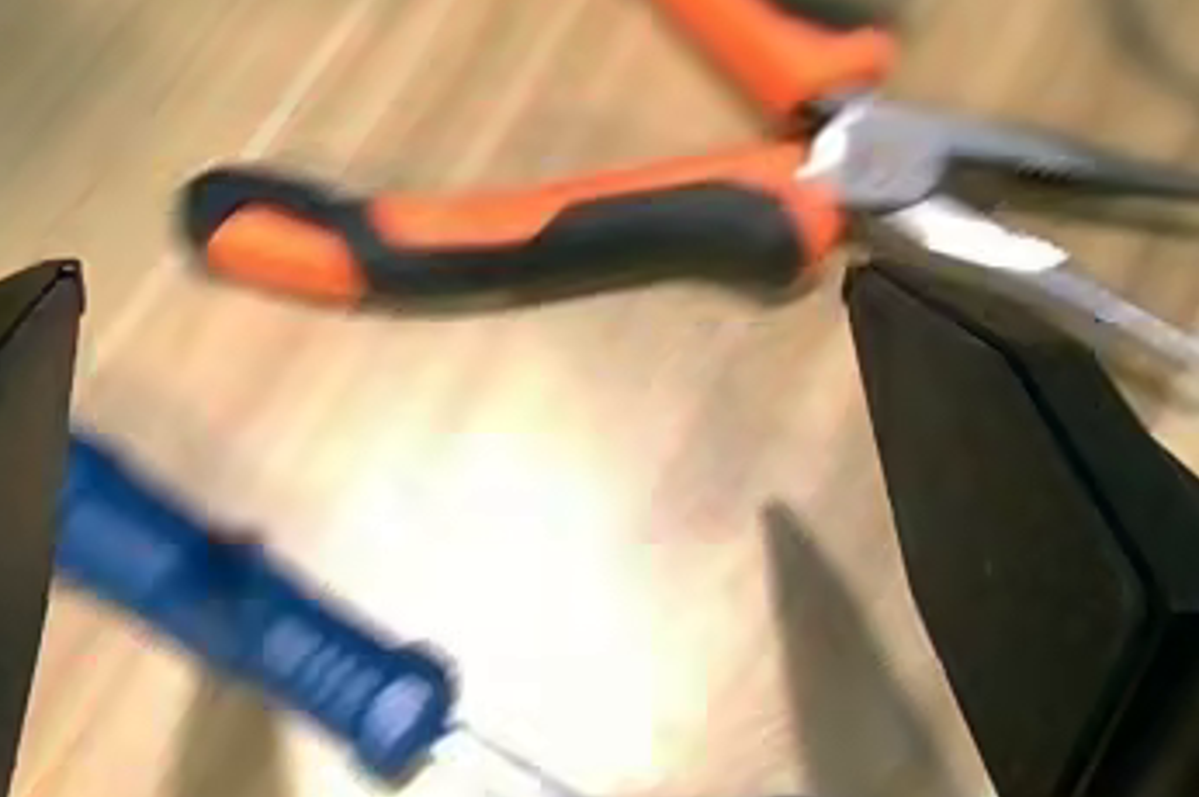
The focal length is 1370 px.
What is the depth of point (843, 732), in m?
0.192
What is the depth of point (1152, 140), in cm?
22.2
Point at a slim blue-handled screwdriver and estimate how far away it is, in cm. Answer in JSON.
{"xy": [251, 618], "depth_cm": 19.1}
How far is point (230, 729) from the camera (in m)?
0.199
